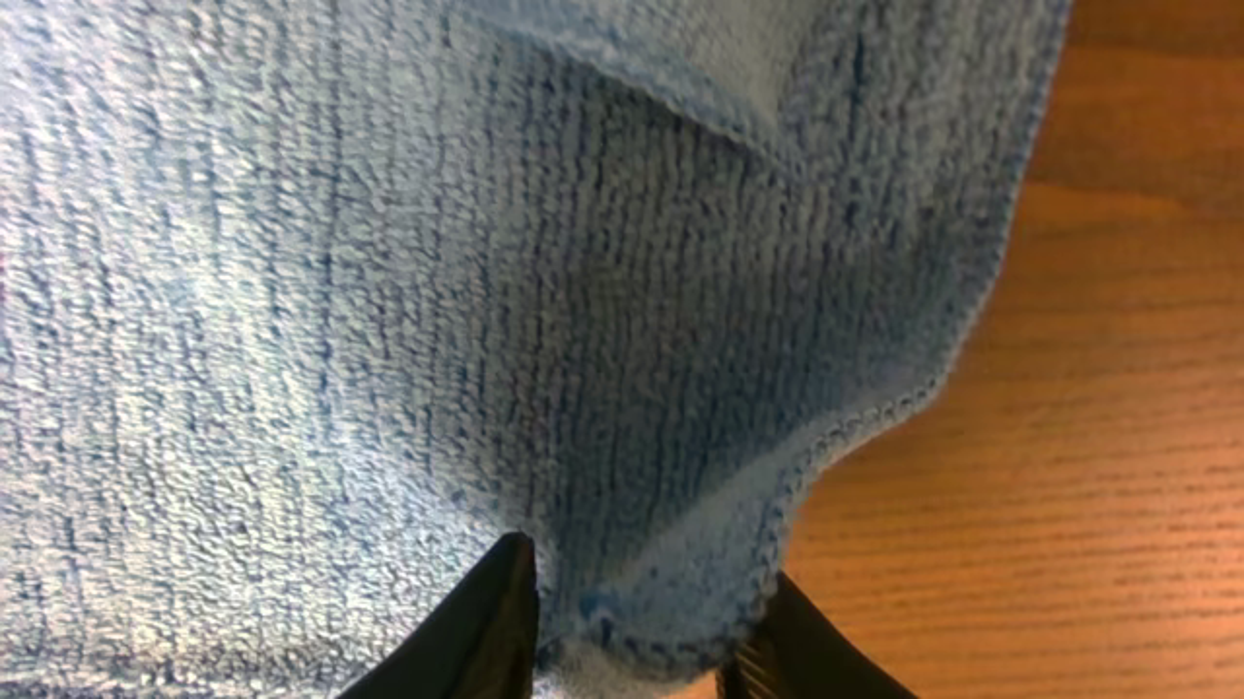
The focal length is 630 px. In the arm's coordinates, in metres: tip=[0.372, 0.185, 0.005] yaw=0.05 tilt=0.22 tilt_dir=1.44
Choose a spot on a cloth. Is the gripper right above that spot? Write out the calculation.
Cloth: pixel (481, 268)
Going straight down, the gripper lands at: (612, 536)
Error right in the picture ~ -0.020 m
Error up in the picture ~ 0.045 m
Picture right, in the arm's axes = (cos(yaw), sin(yaw)) = (cos(0.05), sin(0.05)) = (0.999, 0.050)
Picture up, in the arm's axes = (-sin(yaw), cos(yaw)) = (-0.050, 0.999)
Move = error right * picture right + error up * picture up = -0.020 * (0.999, 0.050) + 0.045 * (-0.050, 0.999) = (-0.022, 0.044) m
Goal = tip + move = (0.372, 0.185) + (-0.022, 0.044) = (0.350, 0.229) m
Distance to move = sqrt((-0.022)**2 + 0.044**2) = 0.049 m
Lined up (within 0.02 m)? 0.049 >= 0.02, so no
